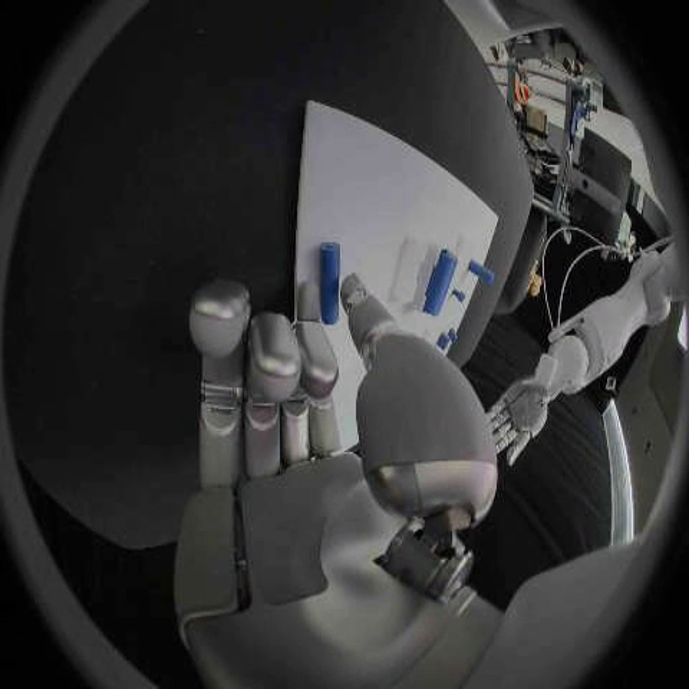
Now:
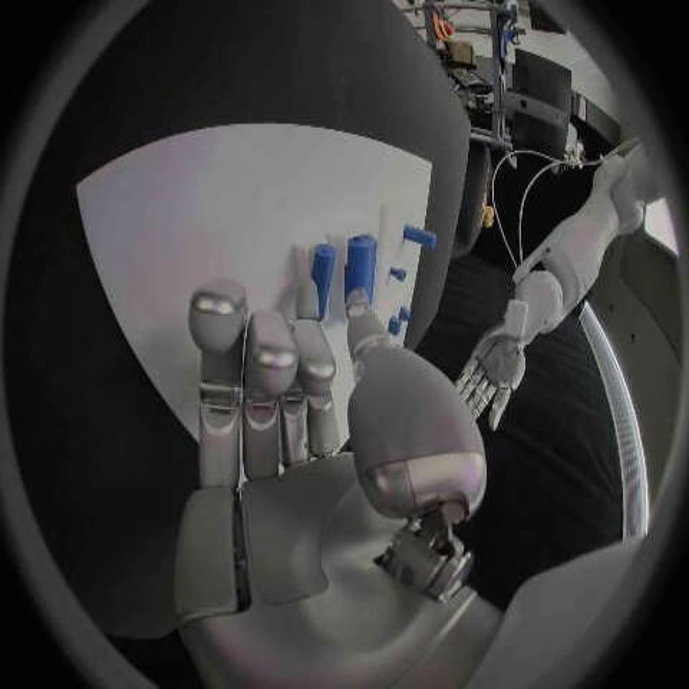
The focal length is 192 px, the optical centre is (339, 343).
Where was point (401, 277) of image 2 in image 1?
[461, 299]
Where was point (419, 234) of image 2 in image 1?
[479, 270]
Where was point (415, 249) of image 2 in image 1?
[473, 280]
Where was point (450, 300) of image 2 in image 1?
[482, 354]
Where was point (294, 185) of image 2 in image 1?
[419, 197]
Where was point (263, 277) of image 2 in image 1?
[386, 247]
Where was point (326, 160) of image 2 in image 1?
[438, 189]
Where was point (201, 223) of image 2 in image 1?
[369, 188]
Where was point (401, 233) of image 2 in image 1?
[467, 263]
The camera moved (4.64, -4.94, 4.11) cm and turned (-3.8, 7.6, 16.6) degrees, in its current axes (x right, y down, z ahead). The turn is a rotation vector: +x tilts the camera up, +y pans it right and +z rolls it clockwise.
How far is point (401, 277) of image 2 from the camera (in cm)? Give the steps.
Same point in image 1: (461, 299)
Lens distortion: too large to triangulate
Depth ≈ 22.1 cm
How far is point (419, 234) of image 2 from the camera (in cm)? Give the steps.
Same point in image 1: (479, 270)
Lens distortion: too large to triangulate
Depth ≈ 20.8 cm
